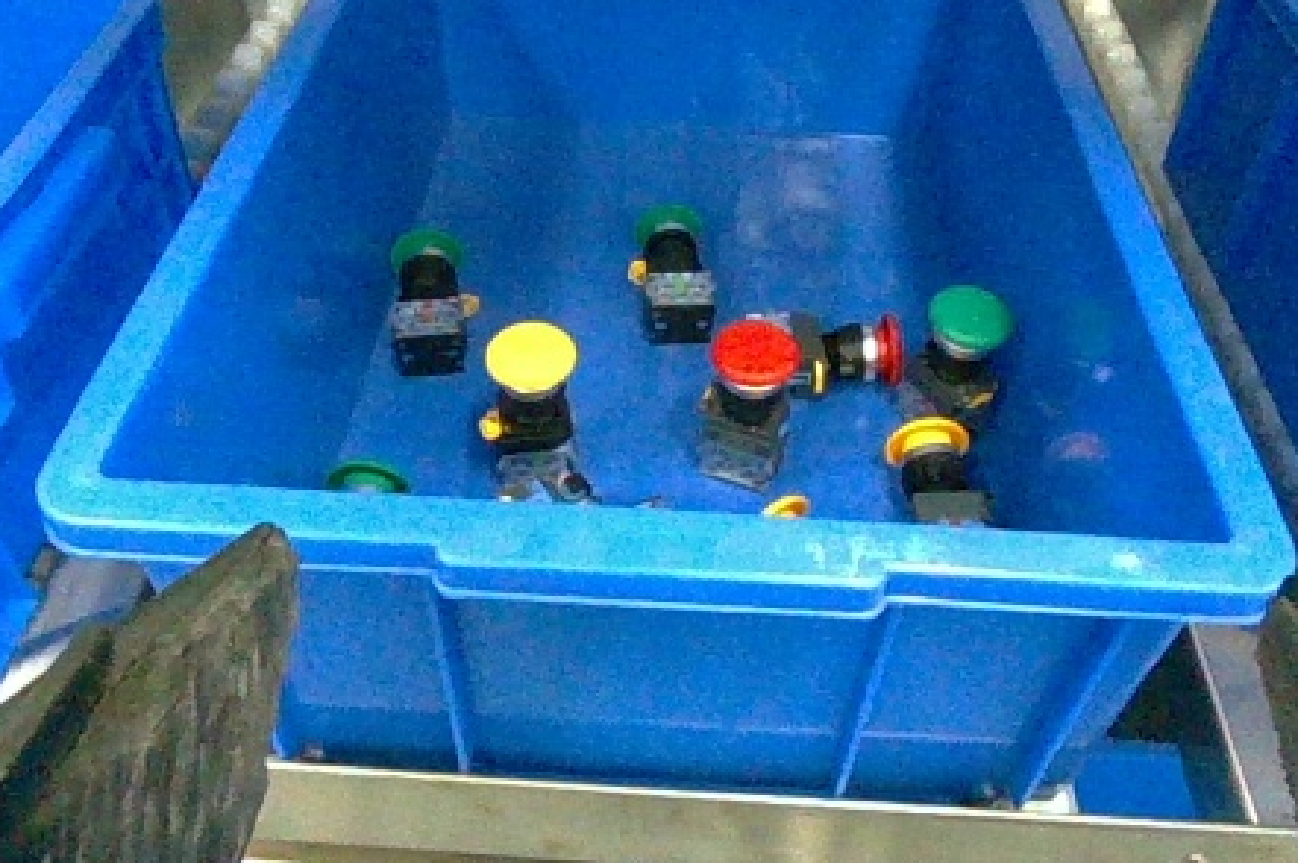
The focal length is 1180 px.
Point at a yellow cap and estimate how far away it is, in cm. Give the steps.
Position in the image: (527, 362)
Edges: (486, 359), (577, 359)
Size in the image = 577 − 486 = 91 px
Real size ≈ 4.0 cm
Depth = focal length × real size / size in the image = 1180 × 4.0 / 91 = 51.9 cm
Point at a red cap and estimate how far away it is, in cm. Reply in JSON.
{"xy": [753, 359], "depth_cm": 51.6}
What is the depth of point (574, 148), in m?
0.776
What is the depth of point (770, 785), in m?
0.429
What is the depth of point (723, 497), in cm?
54.0
